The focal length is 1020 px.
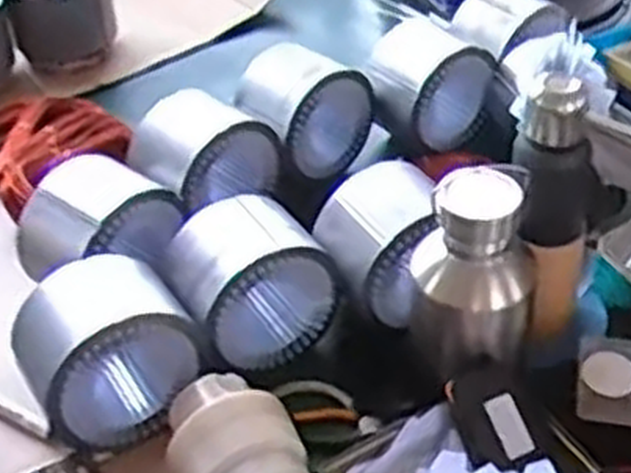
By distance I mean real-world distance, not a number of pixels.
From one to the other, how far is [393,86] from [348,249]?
1.035 feet

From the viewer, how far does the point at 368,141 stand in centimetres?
137.2

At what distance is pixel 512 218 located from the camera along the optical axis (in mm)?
919

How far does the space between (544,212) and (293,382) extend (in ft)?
1.032

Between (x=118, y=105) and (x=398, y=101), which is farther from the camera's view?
(x=118, y=105)

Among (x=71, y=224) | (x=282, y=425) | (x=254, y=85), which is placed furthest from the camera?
(x=254, y=85)

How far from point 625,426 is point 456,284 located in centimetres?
21.8

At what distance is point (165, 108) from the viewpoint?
117.6cm

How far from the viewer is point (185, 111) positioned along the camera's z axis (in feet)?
3.887

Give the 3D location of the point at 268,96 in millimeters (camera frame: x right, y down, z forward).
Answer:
(-58, -176, 1291)

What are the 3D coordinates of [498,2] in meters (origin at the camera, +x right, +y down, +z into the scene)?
(0.251, -0.321, 1.384)

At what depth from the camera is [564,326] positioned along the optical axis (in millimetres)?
1120

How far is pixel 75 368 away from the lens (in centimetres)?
93.0

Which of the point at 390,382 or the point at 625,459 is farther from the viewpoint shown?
the point at 390,382

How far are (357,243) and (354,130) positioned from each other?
0.923 feet

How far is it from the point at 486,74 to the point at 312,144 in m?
0.259

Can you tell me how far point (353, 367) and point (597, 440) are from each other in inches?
10.67

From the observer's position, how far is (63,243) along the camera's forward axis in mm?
1119

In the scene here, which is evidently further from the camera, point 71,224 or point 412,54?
point 412,54

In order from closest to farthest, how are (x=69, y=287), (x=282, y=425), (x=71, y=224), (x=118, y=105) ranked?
(x=282, y=425) < (x=69, y=287) < (x=71, y=224) < (x=118, y=105)

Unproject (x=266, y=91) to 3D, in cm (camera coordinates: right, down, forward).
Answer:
(-6.0, -18.1, 128.5)

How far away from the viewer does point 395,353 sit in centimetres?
108.3

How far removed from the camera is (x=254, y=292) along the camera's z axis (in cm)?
101.1
